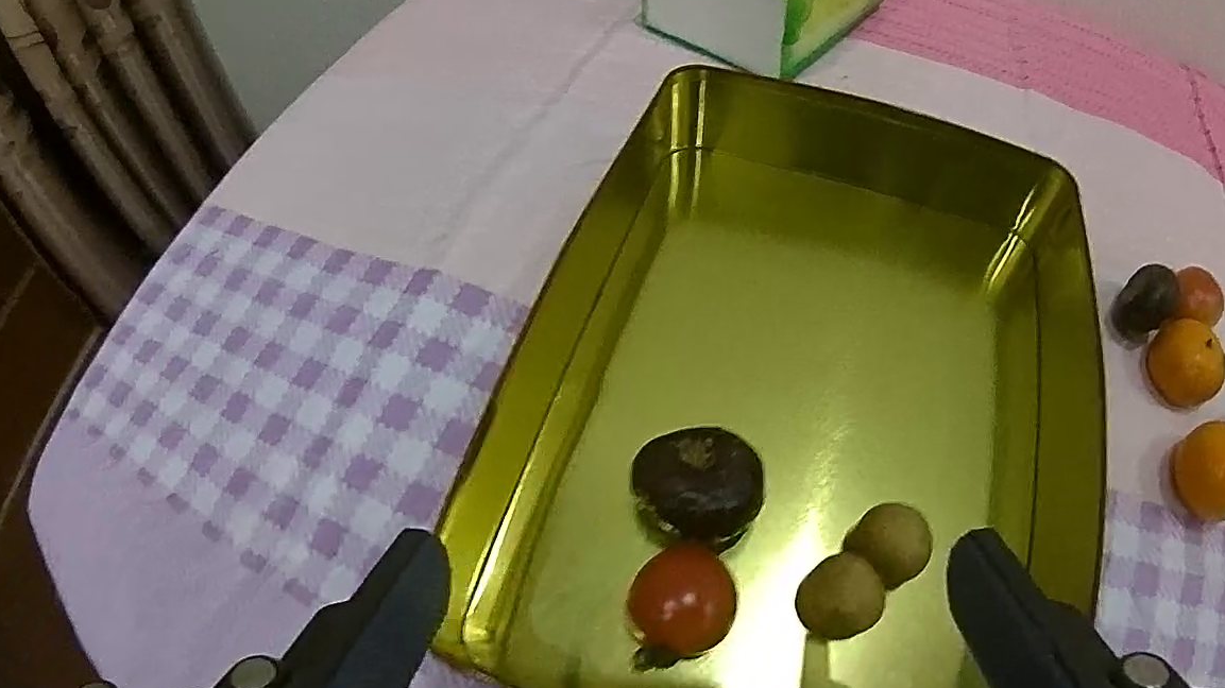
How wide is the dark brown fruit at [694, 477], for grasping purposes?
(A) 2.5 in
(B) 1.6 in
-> B
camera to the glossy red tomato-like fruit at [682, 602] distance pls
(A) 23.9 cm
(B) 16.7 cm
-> B
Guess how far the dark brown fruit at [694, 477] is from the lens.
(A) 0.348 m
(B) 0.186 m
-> B
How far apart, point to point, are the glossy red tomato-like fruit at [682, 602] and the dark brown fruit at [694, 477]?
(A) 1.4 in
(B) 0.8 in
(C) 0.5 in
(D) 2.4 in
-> A
